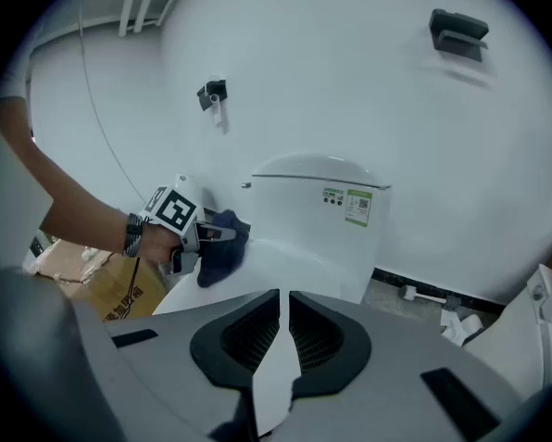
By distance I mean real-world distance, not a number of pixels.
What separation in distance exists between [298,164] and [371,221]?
0.204m

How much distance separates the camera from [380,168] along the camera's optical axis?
0.410 metres

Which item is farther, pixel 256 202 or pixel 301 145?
pixel 301 145

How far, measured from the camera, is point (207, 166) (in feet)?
3.646

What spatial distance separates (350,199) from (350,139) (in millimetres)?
330

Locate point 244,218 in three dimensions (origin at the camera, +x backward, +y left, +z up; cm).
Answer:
(-116.7, 27.0, 2.3)

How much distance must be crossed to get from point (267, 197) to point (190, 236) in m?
0.232

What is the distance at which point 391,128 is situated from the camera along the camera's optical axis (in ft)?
1.051

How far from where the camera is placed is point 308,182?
1.020 feet

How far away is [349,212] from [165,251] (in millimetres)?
370

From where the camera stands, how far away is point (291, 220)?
37.5 centimetres

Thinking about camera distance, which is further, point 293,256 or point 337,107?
point 337,107

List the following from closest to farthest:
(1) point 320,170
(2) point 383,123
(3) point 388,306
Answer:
(1) point 320,170
(2) point 383,123
(3) point 388,306

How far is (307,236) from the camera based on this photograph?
36.0cm

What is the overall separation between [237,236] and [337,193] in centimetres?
25.5

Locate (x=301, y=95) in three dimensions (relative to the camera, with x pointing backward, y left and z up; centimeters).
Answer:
(-44.1, -9.2, 49.7)

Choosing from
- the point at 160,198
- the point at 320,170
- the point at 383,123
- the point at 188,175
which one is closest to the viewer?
the point at 160,198

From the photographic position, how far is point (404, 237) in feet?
1.490

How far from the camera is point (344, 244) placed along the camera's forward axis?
294 mm

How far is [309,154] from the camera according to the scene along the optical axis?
0.967 feet

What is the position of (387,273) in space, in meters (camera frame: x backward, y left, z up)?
(-0.568, -0.574, -0.274)

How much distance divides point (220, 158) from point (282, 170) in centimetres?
81.3

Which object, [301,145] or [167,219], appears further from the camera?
[301,145]
